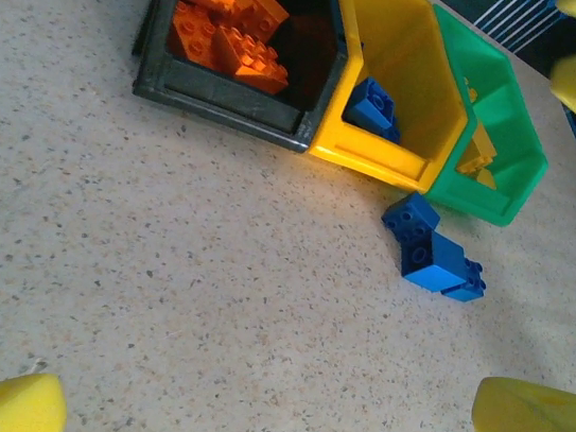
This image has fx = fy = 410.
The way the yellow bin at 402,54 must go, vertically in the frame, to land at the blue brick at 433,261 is down.
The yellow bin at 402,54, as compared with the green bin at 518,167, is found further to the left in the image.
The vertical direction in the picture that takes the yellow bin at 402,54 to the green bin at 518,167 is down.
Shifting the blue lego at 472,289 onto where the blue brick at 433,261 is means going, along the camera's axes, 5 centimeters to the left, 2 centimeters up and 3 centimeters back.
